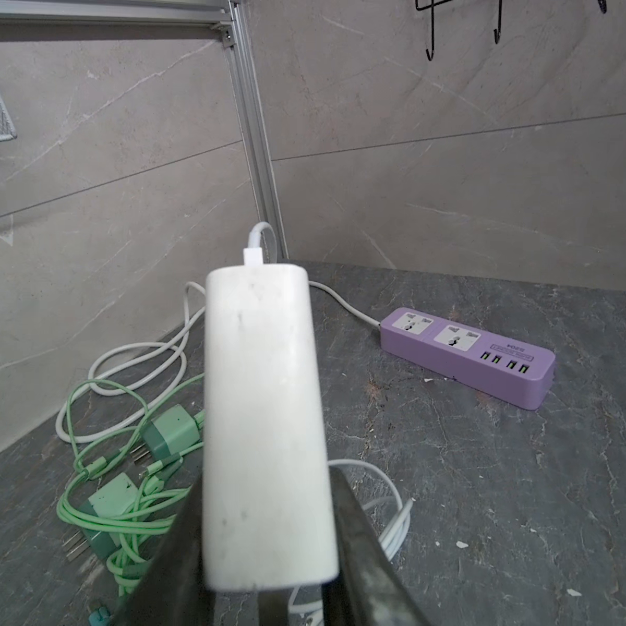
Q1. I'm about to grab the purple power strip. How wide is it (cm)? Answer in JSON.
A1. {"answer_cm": 5.5}

